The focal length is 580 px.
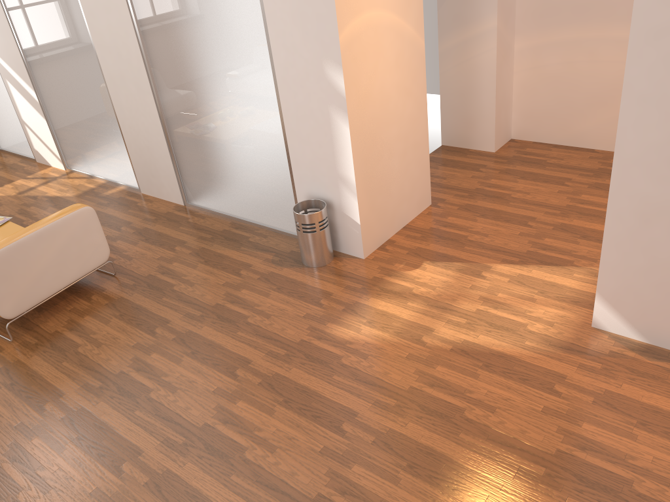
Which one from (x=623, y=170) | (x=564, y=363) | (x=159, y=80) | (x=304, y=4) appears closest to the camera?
(x=623, y=170)

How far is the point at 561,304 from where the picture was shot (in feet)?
11.9

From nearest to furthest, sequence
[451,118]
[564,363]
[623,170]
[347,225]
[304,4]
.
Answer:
[623,170] < [564,363] < [304,4] < [347,225] < [451,118]

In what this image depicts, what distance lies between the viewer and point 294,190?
451 cm

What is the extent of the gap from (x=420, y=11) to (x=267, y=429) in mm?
3061

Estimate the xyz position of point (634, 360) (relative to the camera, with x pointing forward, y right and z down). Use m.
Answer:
(3.14, 1.62, 0.59)

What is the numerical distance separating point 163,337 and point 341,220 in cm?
151

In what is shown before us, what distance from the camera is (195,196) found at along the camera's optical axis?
5.45 meters

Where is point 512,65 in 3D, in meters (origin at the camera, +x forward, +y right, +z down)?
(5.65, 1.73, -1.81)

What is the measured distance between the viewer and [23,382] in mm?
3616

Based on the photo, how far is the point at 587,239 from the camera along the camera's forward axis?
166 inches

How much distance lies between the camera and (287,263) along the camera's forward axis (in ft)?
14.6

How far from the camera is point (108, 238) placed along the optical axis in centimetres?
519

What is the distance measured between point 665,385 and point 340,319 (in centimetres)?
185

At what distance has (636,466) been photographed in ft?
8.48

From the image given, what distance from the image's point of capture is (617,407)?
288 cm

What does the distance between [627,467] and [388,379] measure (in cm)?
123

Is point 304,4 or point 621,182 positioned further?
point 304,4

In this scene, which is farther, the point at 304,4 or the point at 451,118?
the point at 451,118

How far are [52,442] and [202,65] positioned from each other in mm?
2872

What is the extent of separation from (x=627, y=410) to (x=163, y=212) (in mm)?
4232

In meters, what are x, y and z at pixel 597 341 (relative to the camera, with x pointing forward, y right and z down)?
(3.30, 1.49, 0.52)
